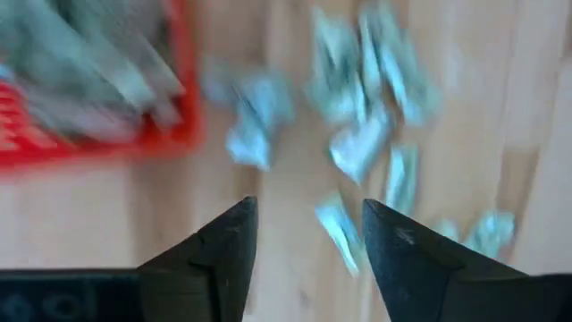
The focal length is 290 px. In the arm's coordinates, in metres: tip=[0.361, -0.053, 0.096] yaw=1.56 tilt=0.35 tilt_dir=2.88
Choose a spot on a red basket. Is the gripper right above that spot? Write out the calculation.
Red basket: at (30, 148)
Spot straight below the gripper: (290, 189)
Offset right in the picture ≈ -0.142 m
Offset up in the picture ≈ 0.027 m
Picture right, in the arm's axes = (cos(yaw), sin(yaw)) = (cos(1.56), sin(1.56)) = (0.011, 1.000)
Picture up, in the arm's axes = (-sin(yaw), cos(yaw)) = (-1.000, 0.011)
Move = offset right · picture right + offset up · picture up = -0.142 · (0.011, 1.000) + 0.027 · (-1.000, 0.011) = (-0.029, -0.142) m
Goal = tip + move = (0.361, -0.053) + (-0.029, -0.142) = (0.332, -0.195) m
Distance to move = √((-0.029)² + (-0.142)²) = 0.145 m
Lined up (within 0.02 m)? 0.145 ≥ 0.02, so no
